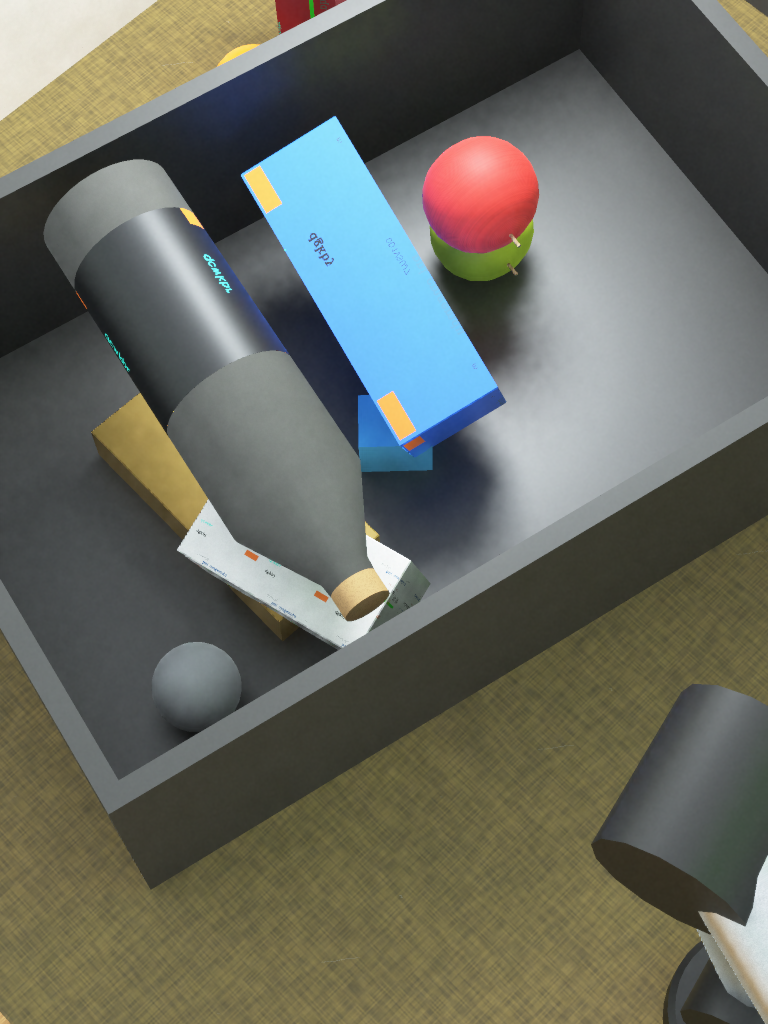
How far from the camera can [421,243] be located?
1.386m

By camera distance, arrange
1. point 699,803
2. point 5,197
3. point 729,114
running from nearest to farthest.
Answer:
point 699,803
point 5,197
point 729,114

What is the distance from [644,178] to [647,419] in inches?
7.78

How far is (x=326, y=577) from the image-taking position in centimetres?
110.7

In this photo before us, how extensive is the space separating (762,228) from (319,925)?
22.24 inches

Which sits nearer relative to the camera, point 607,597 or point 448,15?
point 607,597

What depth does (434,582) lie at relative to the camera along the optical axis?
4.183ft

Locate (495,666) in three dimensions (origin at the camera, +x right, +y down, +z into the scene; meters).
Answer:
(0.071, 0.098, 1.223)

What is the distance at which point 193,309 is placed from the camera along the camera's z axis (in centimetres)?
113.4

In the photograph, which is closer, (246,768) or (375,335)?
(246,768)

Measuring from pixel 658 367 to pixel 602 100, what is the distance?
0.229m

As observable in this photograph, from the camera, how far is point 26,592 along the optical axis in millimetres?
1279

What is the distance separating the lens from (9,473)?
1.316 m

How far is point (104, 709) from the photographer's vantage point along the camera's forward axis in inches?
48.96

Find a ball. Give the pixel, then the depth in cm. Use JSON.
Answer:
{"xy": [196, 686], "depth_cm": 119.1}

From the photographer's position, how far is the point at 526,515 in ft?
4.245

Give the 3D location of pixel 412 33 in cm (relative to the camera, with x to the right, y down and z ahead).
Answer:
(1.9, -32.7, 131.6)

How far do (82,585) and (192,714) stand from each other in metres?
0.141

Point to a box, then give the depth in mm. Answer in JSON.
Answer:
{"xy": [373, 288], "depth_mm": 1228}
